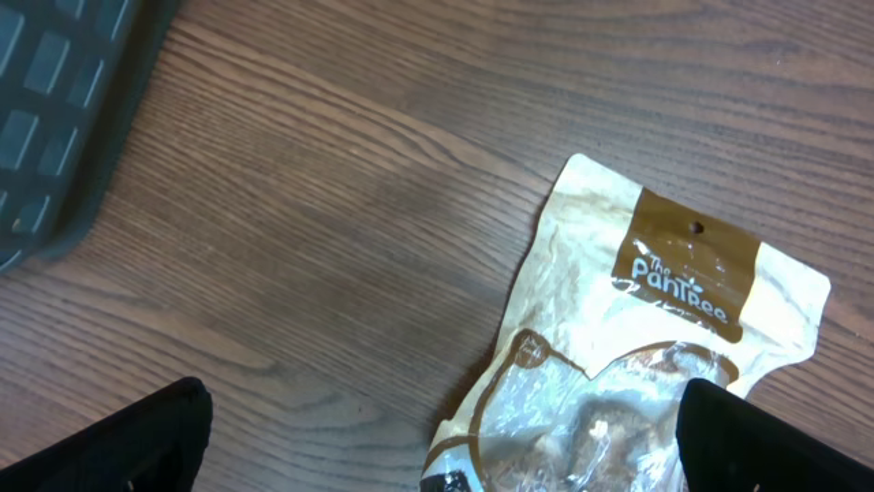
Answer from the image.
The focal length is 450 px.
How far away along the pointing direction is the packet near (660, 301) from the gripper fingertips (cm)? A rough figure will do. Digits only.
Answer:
11
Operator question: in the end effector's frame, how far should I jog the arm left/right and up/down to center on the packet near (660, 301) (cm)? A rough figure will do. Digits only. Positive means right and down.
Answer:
11, 5
